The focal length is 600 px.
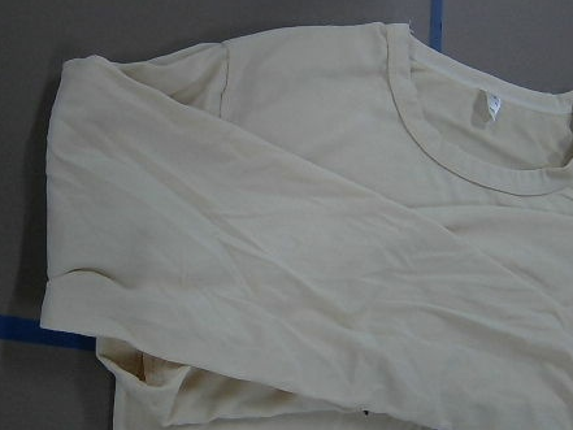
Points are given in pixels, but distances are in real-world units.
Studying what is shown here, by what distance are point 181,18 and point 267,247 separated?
0.136m

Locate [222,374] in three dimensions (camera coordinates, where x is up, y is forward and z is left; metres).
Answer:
(-0.075, 0.286, 0.030)

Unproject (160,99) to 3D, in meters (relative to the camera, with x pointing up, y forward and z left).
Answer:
(0.059, 0.306, 0.064)

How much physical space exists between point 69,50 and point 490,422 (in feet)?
1.000

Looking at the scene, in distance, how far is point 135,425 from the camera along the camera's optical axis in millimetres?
271

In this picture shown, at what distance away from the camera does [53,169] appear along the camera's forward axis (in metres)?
0.280

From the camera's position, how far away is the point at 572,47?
47.1 cm

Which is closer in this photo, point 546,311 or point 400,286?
point 400,286

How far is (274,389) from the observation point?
300 millimetres

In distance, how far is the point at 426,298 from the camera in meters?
0.349

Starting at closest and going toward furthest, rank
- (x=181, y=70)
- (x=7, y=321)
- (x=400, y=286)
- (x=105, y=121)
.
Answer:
1. (x=7, y=321)
2. (x=105, y=121)
3. (x=181, y=70)
4. (x=400, y=286)

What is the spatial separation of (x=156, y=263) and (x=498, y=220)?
0.223 m

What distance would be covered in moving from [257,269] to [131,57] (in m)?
0.130

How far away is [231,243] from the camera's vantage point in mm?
309

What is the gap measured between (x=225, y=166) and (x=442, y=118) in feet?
0.522

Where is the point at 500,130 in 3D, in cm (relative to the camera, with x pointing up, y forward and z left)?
(5.8, 41.4, -14.7)

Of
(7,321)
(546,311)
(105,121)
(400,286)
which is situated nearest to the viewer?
(7,321)

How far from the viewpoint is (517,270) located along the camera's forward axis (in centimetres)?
38.7

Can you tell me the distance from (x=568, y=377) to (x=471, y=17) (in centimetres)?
25.2

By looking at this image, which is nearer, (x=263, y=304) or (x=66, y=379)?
(x=66, y=379)

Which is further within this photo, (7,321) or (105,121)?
(105,121)

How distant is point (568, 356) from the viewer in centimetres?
37.5

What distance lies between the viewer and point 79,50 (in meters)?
0.306
